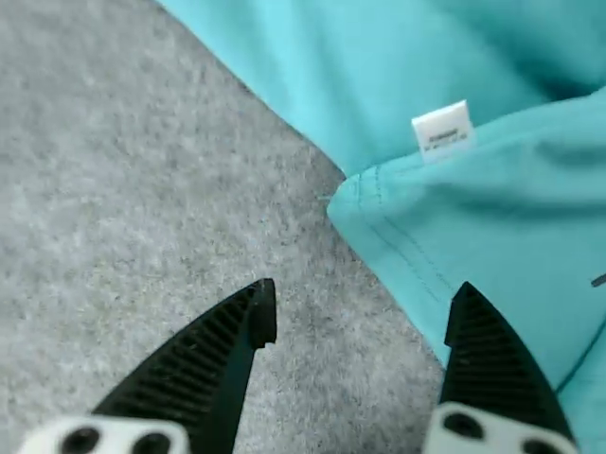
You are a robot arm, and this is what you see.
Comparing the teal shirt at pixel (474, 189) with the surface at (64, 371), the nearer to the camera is the teal shirt at pixel (474, 189).
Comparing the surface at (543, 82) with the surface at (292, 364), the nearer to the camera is the surface at (543, 82).
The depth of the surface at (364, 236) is 15 centimetres.
